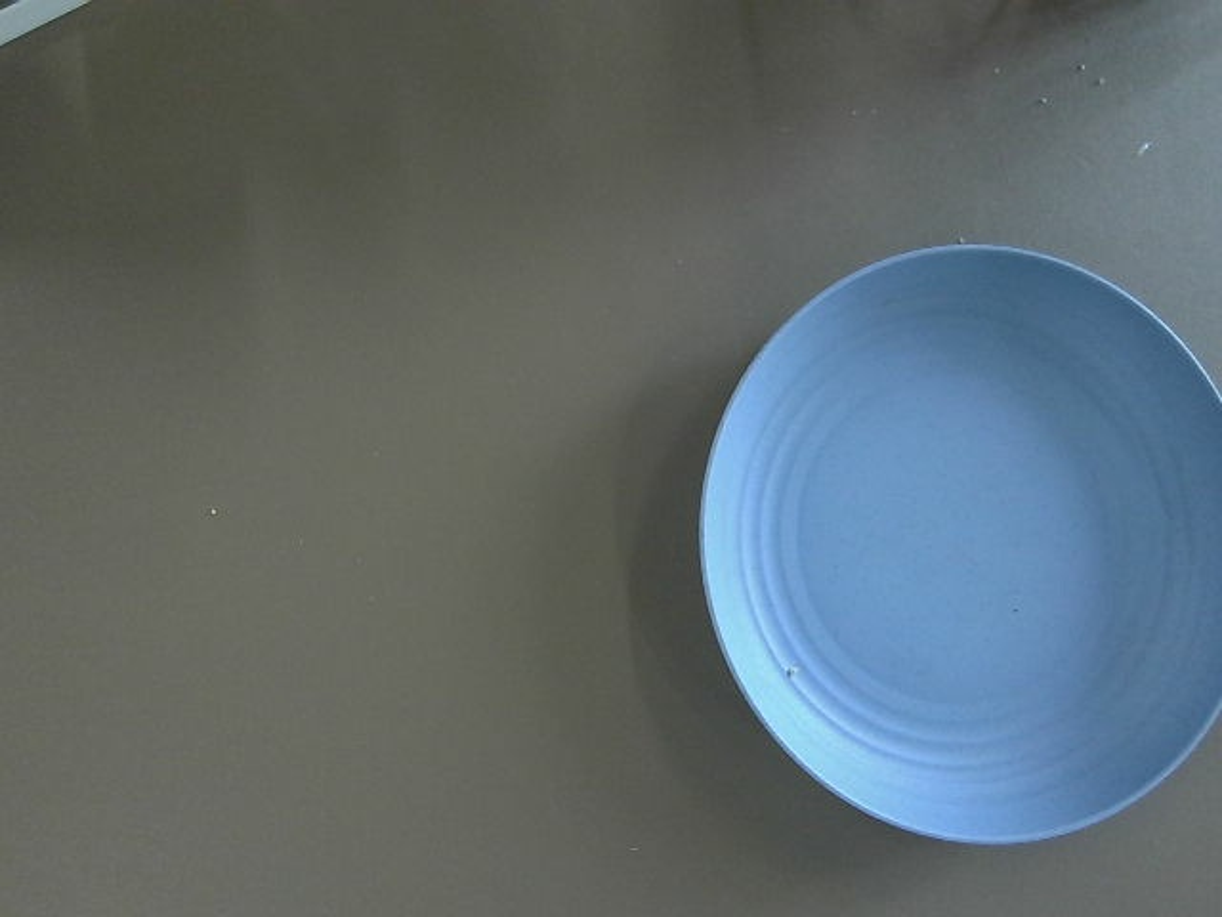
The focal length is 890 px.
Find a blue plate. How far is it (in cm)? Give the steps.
Location: (961, 516)
Opposite edges: (961, 247), (961, 839)
Apparent size = 839 - 247 = 592 px
True size ≈ 22.3 cm
Depth = focal length * true size / apparent size = 890 * 22.3 / 592 = 33.5 cm
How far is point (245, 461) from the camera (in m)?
0.332
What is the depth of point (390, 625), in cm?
33.3
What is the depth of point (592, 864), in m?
0.334
